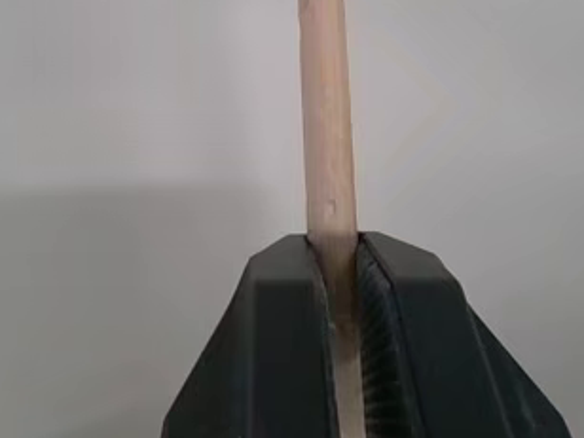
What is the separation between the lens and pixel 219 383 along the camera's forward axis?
6.8 cm

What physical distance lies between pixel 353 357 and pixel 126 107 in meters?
0.070

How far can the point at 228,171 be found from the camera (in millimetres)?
134

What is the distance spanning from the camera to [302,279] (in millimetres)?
76

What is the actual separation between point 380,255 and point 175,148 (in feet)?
0.202

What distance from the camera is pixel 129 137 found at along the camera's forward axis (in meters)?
0.135

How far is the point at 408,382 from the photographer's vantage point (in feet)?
0.220

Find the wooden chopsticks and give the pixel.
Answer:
(317, 29)

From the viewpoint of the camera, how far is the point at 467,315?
7.4 centimetres

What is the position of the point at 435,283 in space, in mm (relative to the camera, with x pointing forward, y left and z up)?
(77, -14, -7)

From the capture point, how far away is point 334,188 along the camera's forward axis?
97mm

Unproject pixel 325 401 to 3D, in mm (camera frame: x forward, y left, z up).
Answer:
(65, -3, -16)

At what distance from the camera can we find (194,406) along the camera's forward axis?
66mm
